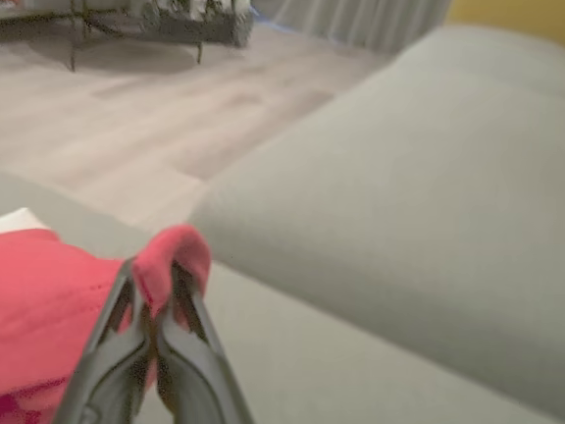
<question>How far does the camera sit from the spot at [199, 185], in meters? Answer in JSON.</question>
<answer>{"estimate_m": 1.339}</answer>
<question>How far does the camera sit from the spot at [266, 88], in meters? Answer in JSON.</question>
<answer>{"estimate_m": 2.319}</answer>
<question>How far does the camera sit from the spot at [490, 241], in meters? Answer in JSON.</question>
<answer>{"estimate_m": 0.580}</answer>
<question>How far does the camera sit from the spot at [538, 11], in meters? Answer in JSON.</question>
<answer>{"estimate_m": 2.487}</answer>
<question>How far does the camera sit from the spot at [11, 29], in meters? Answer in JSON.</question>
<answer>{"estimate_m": 2.473}</answer>
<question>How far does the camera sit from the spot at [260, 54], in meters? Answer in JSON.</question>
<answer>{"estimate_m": 2.962}</answer>
